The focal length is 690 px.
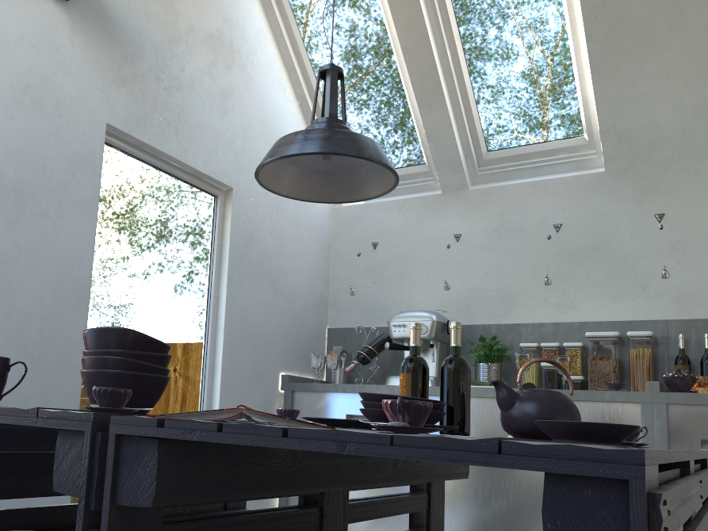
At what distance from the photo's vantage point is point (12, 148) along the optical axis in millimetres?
2695

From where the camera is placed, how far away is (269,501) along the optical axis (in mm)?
4085

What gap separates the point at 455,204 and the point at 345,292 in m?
0.95

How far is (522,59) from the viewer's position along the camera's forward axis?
424 cm

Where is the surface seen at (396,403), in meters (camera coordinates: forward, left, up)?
(1.10, -0.06, -0.22)

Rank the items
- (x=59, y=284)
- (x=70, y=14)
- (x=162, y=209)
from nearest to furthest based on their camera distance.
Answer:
1. (x=59, y=284)
2. (x=70, y=14)
3. (x=162, y=209)

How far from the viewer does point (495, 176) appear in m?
4.61

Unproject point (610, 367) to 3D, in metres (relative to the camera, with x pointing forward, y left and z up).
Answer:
(3.88, -1.35, -0.55)

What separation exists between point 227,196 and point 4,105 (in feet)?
4.96

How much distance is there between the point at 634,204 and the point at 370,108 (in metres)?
1.71

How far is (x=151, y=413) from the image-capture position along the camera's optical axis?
336 centimetres

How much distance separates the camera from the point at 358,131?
486 centimetres

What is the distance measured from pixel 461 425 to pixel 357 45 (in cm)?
308

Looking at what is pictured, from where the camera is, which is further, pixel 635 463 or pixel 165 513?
pixel 165 513

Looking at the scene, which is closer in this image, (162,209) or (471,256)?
(162,209)

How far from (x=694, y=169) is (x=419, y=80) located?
1.58 meters

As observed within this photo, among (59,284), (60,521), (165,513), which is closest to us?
(60,521)

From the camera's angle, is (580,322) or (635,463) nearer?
(635,463)

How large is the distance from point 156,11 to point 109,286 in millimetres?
1452

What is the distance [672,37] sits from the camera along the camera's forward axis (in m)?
3.78

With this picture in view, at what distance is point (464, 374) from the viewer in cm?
211

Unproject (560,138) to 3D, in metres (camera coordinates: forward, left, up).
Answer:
(4.43, -1.23, 0.76)

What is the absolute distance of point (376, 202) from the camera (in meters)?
4.92
